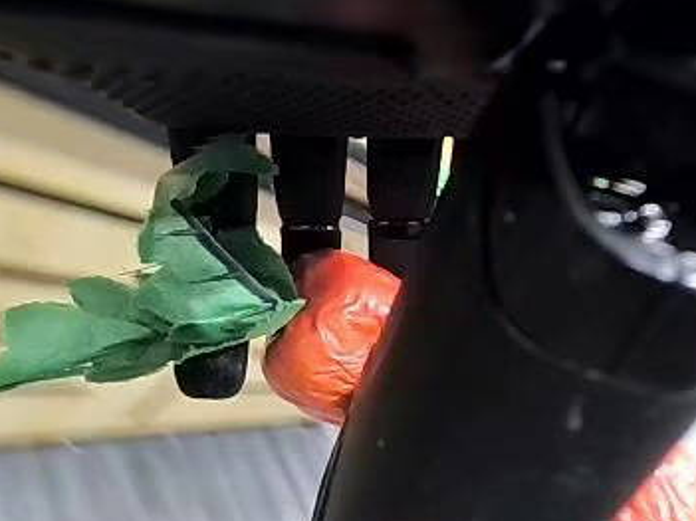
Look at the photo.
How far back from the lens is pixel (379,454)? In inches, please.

2.8 inches.

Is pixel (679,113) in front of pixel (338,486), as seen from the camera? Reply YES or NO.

YES.

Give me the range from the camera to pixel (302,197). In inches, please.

6.1 inches.

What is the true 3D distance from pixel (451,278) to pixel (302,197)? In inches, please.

3.8 inches.

